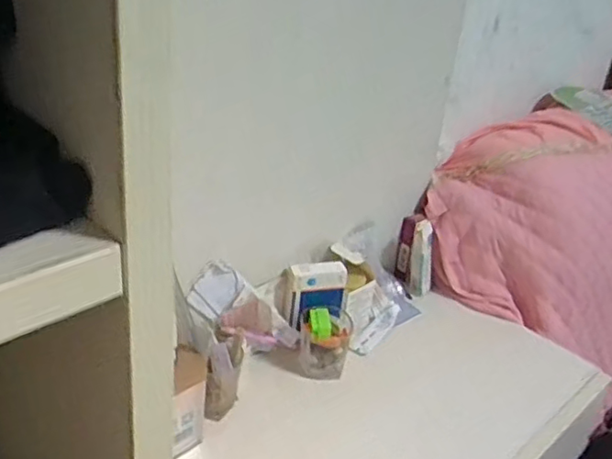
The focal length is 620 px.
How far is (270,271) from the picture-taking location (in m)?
0.751

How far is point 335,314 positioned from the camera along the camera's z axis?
30.22 inches

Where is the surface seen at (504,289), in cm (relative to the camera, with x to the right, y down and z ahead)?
(29.1, 8.8, 92.8)

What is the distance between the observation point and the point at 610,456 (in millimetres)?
1134

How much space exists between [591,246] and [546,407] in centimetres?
25.8

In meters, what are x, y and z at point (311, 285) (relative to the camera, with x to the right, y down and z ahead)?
(0.006, 0.069, 0.753)

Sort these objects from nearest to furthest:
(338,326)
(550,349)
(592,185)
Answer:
(338,326), (550,349), (592,185)

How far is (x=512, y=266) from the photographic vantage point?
3.042ft

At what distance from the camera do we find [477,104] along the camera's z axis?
1.124 meters

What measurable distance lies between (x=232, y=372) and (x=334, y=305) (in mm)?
173

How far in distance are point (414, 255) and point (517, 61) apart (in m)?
0.524

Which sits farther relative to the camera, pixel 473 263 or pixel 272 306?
pixel 473 263

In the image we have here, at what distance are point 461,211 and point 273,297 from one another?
33.7 cm

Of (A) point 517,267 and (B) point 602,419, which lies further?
(B) point 602,419

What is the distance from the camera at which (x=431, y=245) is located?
36.08 inches

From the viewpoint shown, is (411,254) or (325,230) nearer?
(325,230)

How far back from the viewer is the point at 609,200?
1044 millimetres

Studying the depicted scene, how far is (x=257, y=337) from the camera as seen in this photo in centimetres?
75.4

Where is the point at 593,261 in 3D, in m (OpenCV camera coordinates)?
(0.451, 0.050, 0.999)

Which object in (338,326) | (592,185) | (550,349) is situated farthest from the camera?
(592,185)

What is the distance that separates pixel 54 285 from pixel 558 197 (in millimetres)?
917

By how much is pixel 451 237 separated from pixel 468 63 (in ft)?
1.121

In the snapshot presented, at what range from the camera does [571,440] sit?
105.8 cm
